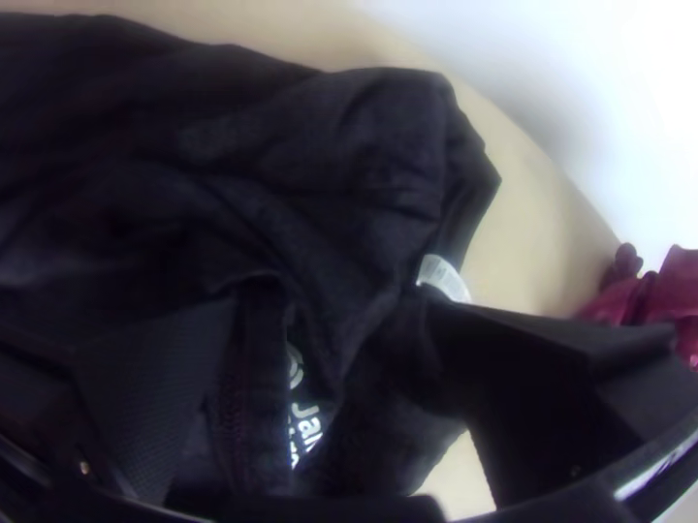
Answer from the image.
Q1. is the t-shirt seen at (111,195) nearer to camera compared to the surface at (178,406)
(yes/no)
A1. no

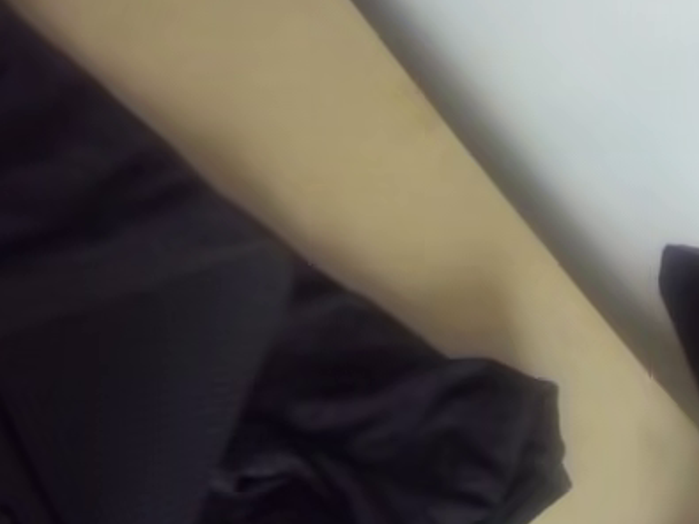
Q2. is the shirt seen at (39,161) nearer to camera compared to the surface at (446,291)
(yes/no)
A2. yes

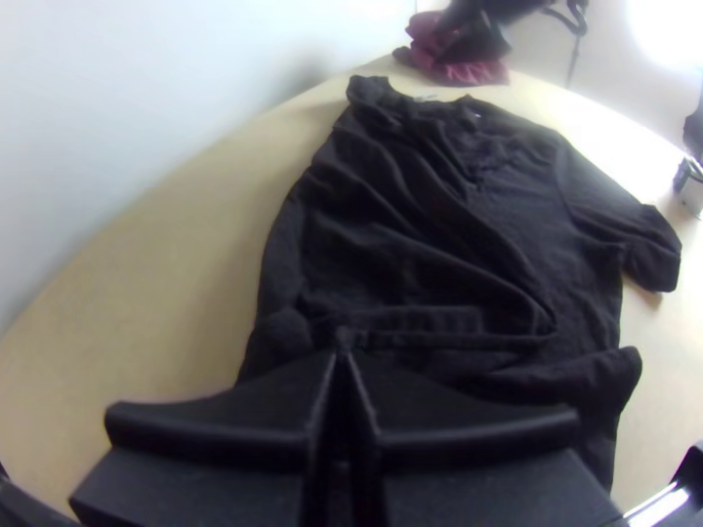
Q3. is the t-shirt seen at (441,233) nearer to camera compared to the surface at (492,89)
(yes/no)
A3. yes

